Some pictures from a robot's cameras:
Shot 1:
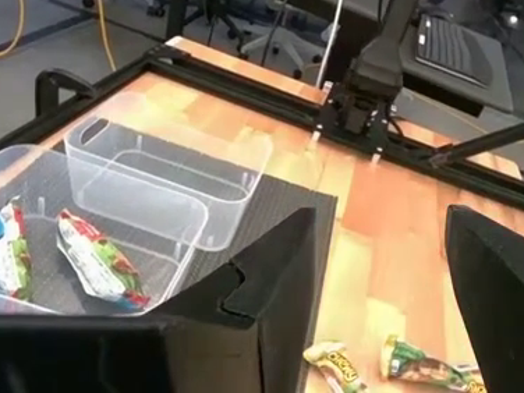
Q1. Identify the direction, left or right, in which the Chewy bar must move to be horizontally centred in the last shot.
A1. Right.

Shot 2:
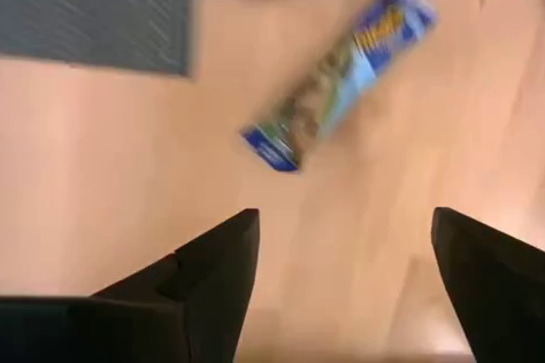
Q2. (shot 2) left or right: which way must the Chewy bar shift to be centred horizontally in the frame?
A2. Left.

